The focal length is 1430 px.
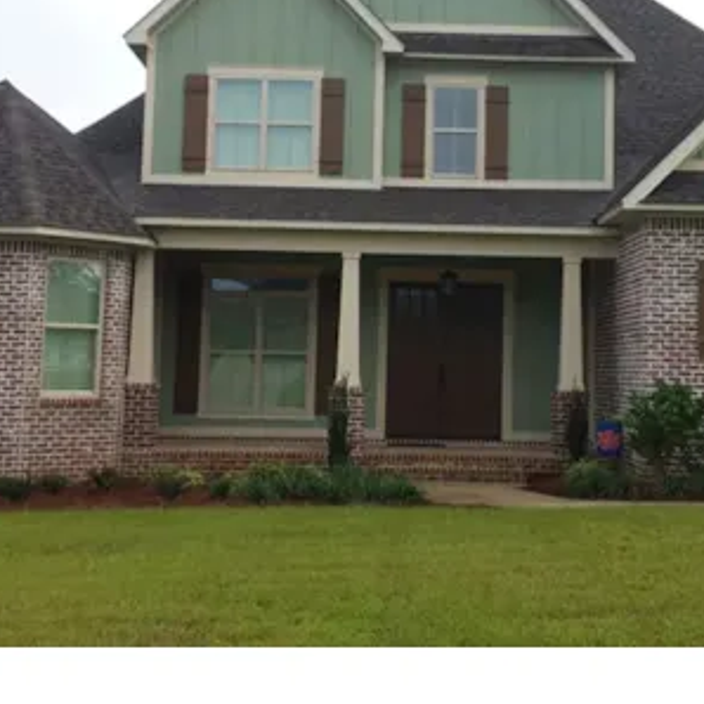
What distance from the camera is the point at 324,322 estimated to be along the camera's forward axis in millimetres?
21057

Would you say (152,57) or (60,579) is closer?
(60,579)

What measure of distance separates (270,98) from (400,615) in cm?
1220

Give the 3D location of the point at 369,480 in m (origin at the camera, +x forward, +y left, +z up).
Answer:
(16.33, -0.21, -1.44)

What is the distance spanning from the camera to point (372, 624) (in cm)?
881

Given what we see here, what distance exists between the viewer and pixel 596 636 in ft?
27.6

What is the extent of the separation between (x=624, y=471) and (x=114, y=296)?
684cm

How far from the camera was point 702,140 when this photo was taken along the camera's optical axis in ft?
56.5

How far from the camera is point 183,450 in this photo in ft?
62.5

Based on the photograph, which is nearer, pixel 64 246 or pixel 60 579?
pixel 60 579

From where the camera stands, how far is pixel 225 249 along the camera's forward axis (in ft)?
64.3

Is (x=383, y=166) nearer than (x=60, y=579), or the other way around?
(x=60, y=579)

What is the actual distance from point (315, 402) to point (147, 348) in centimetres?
296

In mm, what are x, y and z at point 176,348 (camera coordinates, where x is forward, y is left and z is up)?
(20991, 2519, 64)

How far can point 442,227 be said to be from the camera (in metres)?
18.8

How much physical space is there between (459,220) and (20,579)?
9755 millimetres

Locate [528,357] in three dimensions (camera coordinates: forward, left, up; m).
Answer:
(20.98, -2.58, -0.10)

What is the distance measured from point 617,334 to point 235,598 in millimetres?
10669

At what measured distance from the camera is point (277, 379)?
21.1 metres

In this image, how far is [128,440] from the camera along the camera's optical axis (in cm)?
1882

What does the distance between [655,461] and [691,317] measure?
74.1 inches
